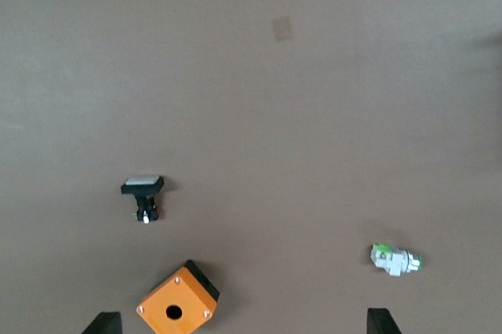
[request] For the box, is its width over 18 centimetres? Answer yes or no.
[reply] No.
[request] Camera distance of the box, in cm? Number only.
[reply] 53.0
